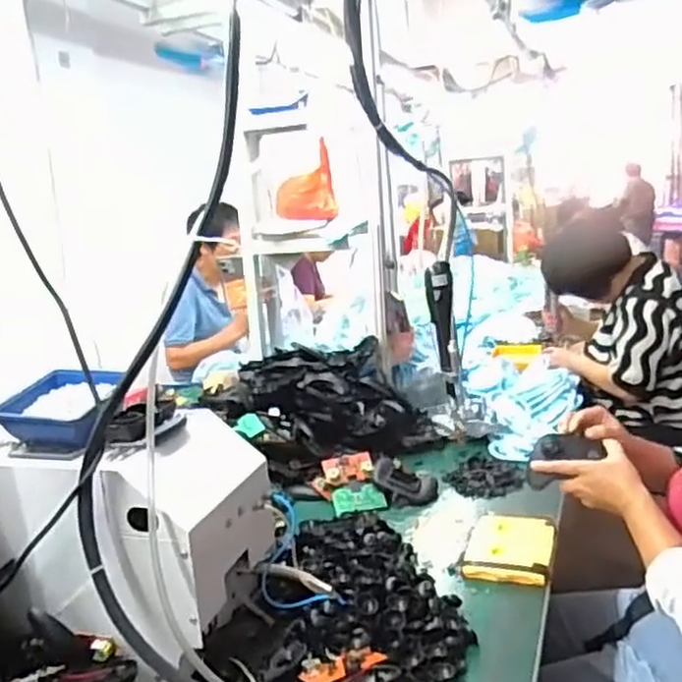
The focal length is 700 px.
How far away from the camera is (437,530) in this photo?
1157 millimetres

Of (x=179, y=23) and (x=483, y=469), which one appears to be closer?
(x=483, y=469)

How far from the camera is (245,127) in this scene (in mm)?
1724

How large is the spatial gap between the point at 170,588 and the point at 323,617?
21.5 centimetres

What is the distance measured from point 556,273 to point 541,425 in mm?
659

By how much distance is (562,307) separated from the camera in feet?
7.12

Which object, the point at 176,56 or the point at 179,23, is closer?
the point at 179,23

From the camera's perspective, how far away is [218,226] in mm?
2353

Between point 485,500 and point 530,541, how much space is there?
0.19 m

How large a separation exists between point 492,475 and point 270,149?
0.97m

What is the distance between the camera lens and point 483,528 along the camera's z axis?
113.7cm

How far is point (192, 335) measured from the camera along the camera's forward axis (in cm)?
241.7

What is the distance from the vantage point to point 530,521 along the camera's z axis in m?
1.12

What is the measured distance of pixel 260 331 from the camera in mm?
1799

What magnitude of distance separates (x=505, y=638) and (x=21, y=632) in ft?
1.89

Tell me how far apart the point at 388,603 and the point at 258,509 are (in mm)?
202

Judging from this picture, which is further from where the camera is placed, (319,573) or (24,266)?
(24,266)

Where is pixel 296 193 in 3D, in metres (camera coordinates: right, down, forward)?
(-0.114, -0.377, 1.788)

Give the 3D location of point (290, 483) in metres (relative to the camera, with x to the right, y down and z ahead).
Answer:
(-0.098, 0.274, 1.353)

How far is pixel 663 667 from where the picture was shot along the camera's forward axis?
3.105 feet

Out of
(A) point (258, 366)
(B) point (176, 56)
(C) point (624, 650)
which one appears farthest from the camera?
(B) point (176, 56)

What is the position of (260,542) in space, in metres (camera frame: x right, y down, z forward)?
(-0.105, 0.265, 0.918)

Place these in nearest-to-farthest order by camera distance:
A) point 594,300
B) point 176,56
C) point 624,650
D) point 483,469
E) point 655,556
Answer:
1. point 655,556
2. point 624,650
3. point 483,469
4. point 594,300
5. point 176,56
